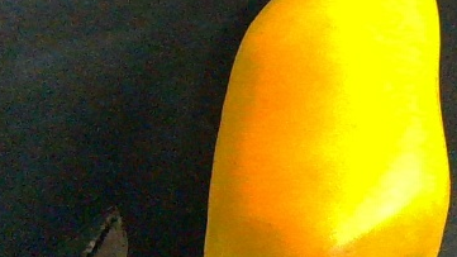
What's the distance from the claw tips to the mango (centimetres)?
Approximately 1.0 centimetres.

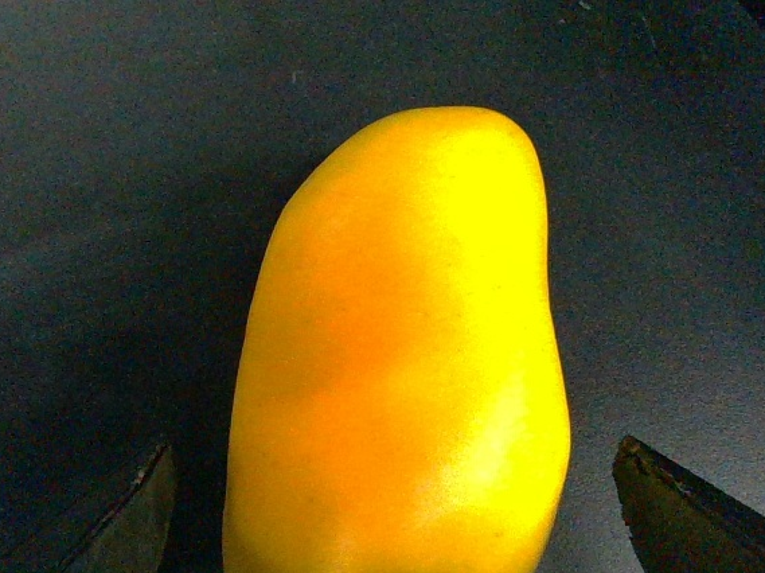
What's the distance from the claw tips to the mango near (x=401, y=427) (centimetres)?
Approximately 2.6 centimetres.

